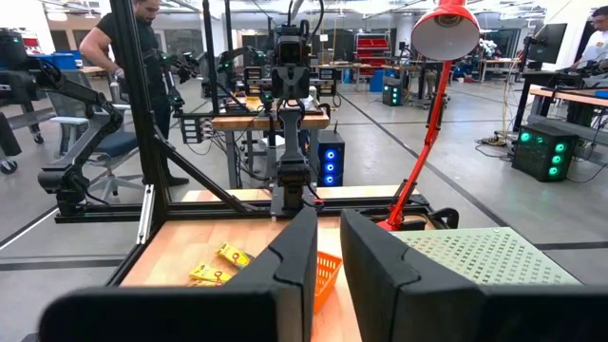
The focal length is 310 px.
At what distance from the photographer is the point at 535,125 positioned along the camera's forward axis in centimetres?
311.8

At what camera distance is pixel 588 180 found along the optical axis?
2946 millimetres

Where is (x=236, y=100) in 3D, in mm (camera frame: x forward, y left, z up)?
(2127, 458, 473)

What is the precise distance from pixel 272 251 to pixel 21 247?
291.4 cm

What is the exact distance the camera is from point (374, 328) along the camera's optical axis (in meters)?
0.07

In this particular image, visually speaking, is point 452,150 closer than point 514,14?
Yes

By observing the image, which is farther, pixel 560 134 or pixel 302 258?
pixel 560 134

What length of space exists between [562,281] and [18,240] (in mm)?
3039

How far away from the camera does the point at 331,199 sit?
0.90 m

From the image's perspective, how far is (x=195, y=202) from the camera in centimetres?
88.0

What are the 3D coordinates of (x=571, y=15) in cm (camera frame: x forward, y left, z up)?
(310.7, -272.8, 155.1)

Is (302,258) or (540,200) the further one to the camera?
(540,200)

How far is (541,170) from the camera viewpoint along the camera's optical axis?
9.715 feet

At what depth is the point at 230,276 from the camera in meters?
0.62

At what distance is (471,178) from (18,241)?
12.644 feet

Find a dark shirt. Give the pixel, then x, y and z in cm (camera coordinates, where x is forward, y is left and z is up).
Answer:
(126, 46), at (66.5, 38.2, 26.7)

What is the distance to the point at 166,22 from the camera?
4.67 m

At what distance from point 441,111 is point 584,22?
143.09 inches
